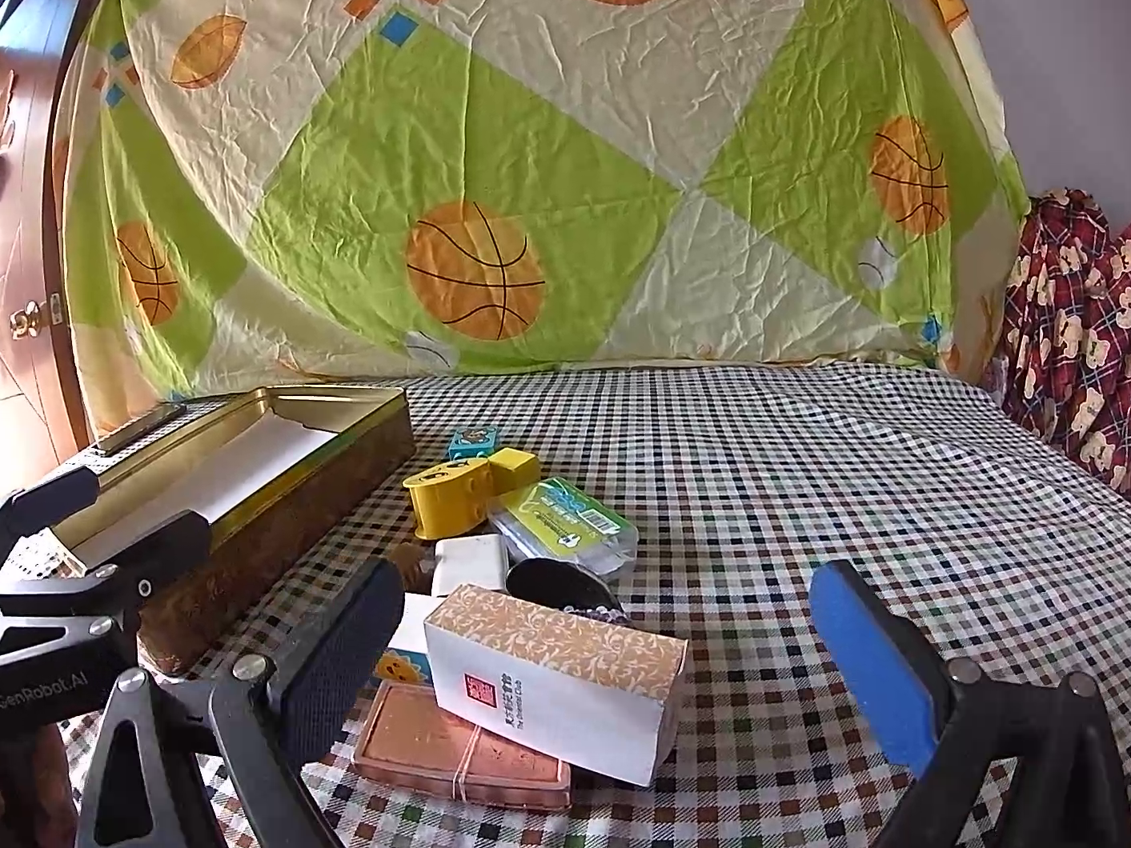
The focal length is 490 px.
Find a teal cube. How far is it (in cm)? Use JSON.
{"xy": [472, 440], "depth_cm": 33.5}
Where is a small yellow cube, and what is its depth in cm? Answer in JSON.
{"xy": [513, 466], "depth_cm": 29.9}
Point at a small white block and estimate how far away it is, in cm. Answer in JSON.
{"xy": [467, 562], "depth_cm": 22.2}
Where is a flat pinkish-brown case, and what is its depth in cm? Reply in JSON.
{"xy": [457, 746], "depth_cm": 13.1}
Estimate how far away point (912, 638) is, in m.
0.071
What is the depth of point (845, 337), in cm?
56.1
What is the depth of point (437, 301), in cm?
51.6
